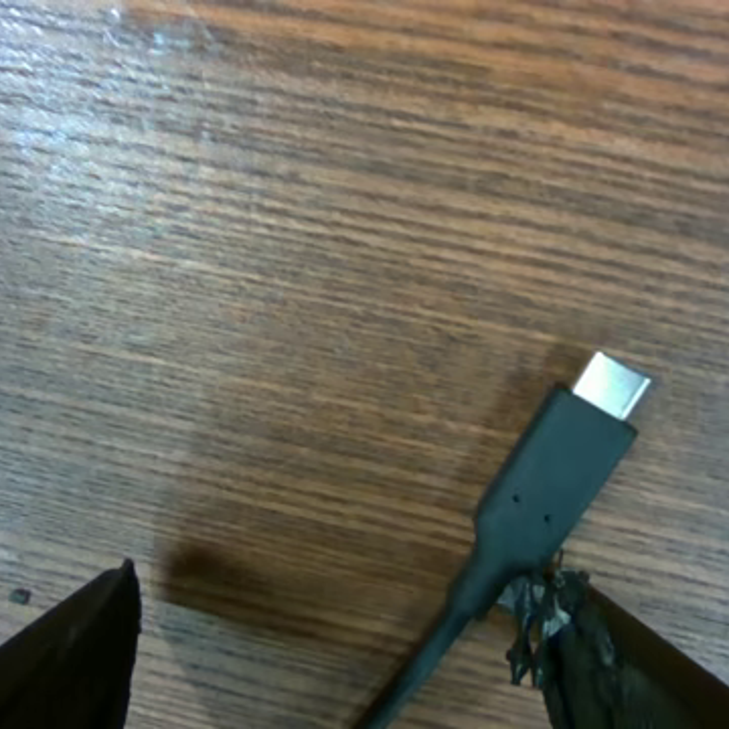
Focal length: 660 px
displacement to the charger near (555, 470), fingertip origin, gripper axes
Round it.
1 in to the right, 1 in up, 0 in forward
